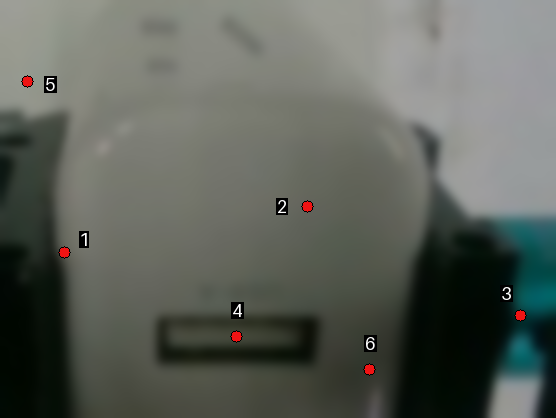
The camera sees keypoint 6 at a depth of 92 millimetres.
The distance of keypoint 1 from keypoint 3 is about 45 millimetres.
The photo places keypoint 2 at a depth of 85 millimetres.
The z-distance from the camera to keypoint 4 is 89 millimetres.
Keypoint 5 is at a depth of 127 millimetres.
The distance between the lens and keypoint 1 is 84 millimetres.
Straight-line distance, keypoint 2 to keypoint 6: 19 millimetres.
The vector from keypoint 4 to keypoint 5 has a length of 59 millimetres.
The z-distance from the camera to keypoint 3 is 95 millimetres.
